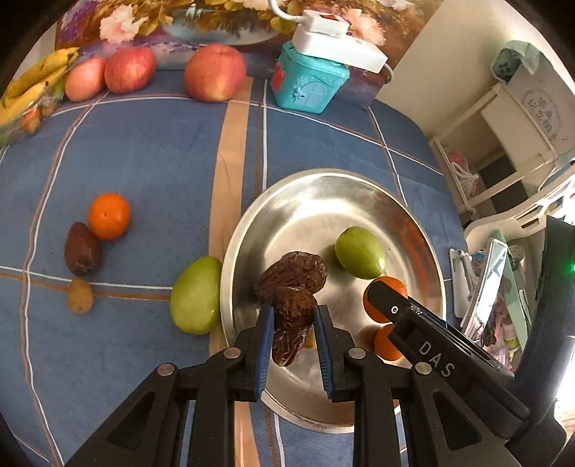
Of the two, the surface at 462,308 and the surface at 281,189, which one is farther back?
Answer:
the surface at 462,308
How far apart are the surface at 453,114 and the surface at 197,332 in real space, point to point? No need to be exact.
Answer:
about 64 cm
Checking: how far is the surface at 168,188 from my camera right now? No need to be exact.
Answer:
about 16 cm
How far is the surface at 197,332 from where the picture was taken? No need to be exact.
Answer:
about 12 cm
distance camera the surface at 120,153
No need to be exact.
Answer:
about 15 cm
